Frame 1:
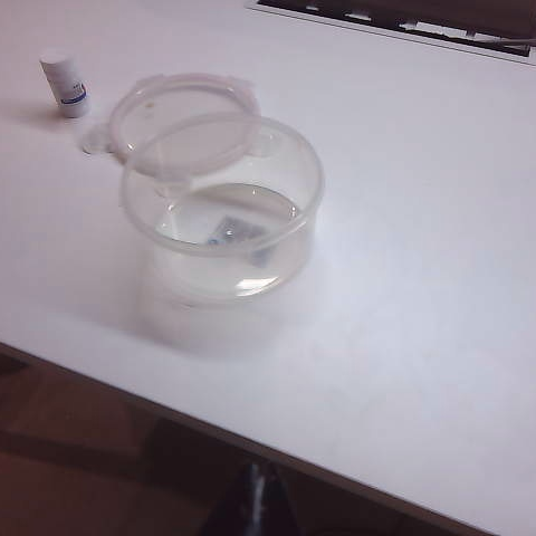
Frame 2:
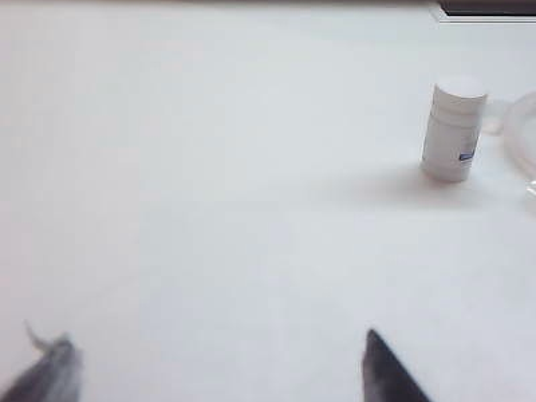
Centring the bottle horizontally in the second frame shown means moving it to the left.
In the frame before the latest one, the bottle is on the left.
